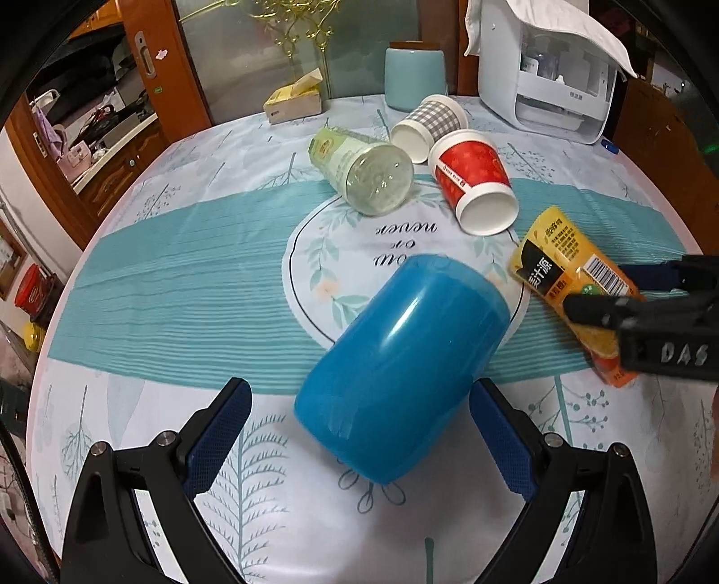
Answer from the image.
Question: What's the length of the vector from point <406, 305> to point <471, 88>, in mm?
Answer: 631 mm

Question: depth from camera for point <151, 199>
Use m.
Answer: 0.333 m

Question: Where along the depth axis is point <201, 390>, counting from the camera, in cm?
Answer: 16.4 cm

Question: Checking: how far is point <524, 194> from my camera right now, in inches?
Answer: 9.6 in

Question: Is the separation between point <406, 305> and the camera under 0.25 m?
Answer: yes

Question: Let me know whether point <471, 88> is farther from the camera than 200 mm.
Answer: yes

